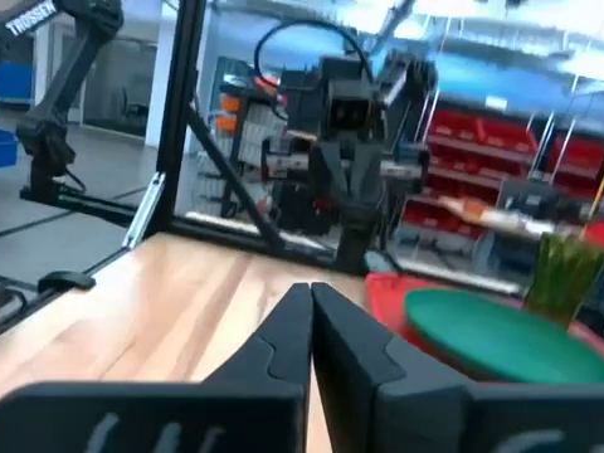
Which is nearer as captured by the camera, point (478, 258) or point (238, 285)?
point (238, 285)

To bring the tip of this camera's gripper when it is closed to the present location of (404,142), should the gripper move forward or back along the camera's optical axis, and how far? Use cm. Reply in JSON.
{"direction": "forward", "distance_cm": 35.0}

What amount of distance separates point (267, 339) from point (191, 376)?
1.091 ft

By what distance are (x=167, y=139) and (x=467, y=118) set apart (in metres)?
3.759

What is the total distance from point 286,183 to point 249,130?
7.350 ft

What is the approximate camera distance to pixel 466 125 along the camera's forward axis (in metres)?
3.908

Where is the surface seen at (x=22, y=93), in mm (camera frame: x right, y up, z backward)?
(-2401, 1141, -3278)

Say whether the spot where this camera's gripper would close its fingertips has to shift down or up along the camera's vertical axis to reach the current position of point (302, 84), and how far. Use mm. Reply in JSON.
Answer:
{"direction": "up", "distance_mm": 195}

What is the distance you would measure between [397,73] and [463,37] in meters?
4.183

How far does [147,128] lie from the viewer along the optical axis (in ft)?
15.501

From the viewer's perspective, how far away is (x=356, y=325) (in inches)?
3.09

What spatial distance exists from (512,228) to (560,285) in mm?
1987

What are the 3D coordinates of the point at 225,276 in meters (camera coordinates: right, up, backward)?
(-0.116, -0.075, -0.611)

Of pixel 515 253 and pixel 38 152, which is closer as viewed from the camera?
pixel 38 152

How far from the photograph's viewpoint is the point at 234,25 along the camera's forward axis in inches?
181.82

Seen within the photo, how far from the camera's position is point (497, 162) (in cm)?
395.7

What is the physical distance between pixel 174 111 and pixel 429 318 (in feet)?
1.706

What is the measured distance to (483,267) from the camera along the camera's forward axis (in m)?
3.031

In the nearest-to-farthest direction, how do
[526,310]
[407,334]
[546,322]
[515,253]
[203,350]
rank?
[203,350], [407,334], [546,322], [526,310], [515,253]

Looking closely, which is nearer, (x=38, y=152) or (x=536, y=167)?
(x=38, y=152)

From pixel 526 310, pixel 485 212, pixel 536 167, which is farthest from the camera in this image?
pixel 536 167

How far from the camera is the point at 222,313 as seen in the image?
0.496 metres

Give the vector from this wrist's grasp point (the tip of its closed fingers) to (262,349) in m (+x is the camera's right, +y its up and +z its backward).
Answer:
(-0.008, -0.002, 0.042)

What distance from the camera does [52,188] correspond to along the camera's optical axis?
730mm

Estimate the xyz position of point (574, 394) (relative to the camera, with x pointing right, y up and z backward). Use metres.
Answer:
(0.023, -0.014, -0.036)

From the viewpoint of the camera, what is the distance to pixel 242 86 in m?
2.528

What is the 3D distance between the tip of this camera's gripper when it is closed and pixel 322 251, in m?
0.660
